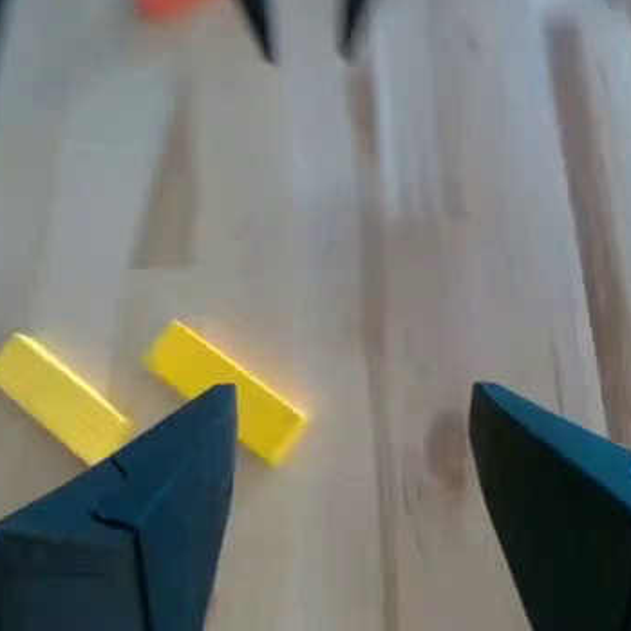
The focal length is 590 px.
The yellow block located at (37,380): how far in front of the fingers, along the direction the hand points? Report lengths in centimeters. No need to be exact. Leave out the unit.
14
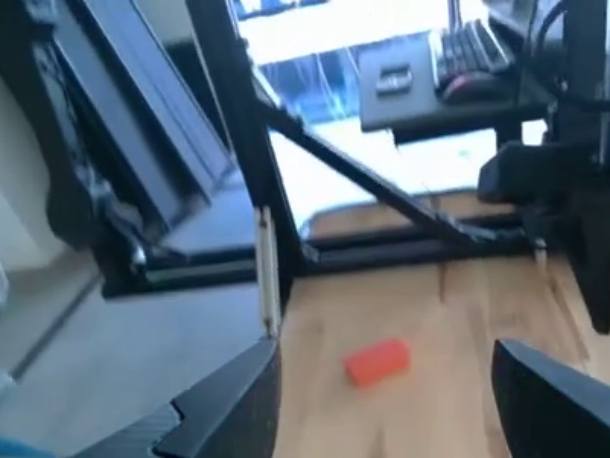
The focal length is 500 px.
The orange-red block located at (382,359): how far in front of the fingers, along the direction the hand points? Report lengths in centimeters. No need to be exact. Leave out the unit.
34
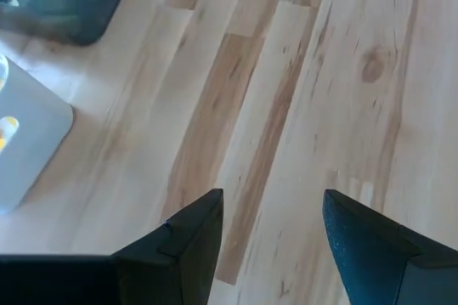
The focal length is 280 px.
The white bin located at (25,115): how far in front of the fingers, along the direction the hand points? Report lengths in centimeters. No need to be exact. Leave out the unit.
13
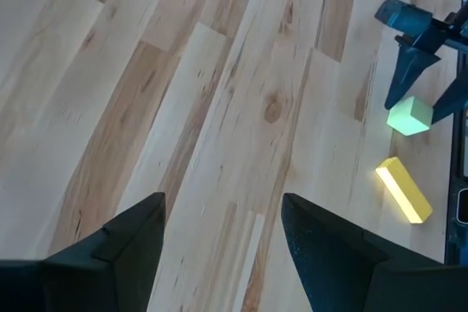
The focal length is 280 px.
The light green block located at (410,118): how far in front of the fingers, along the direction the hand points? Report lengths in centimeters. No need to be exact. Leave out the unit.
22
